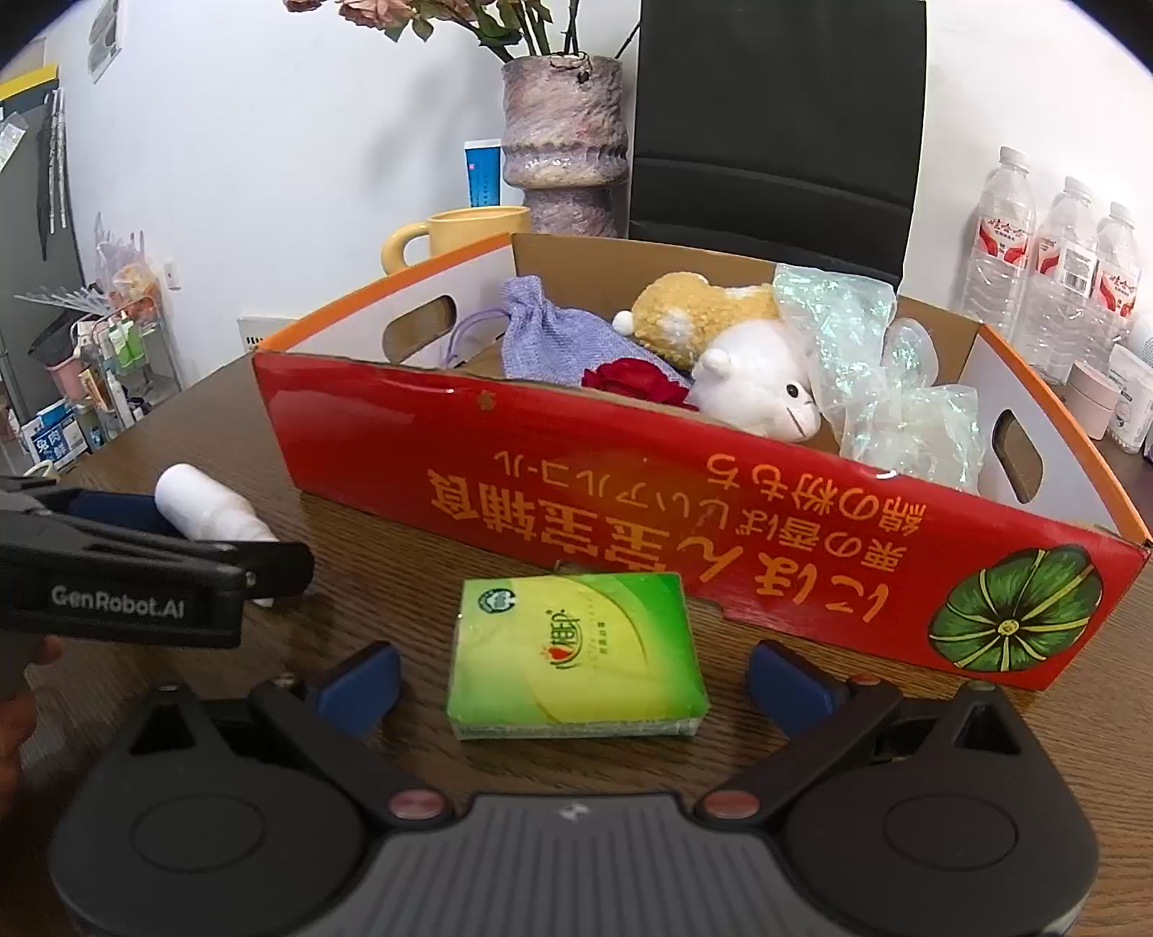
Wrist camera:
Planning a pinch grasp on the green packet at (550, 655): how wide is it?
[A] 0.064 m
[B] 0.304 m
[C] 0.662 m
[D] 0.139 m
[A] 0.064 m
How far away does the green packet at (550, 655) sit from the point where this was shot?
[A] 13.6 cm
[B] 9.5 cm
[A] 13.6 cm
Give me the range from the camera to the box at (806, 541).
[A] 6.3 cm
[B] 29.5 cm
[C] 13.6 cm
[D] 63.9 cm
[C] 13.6 cm
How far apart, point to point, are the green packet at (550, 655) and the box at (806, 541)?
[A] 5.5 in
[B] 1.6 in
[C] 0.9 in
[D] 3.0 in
[D] 3.0 in
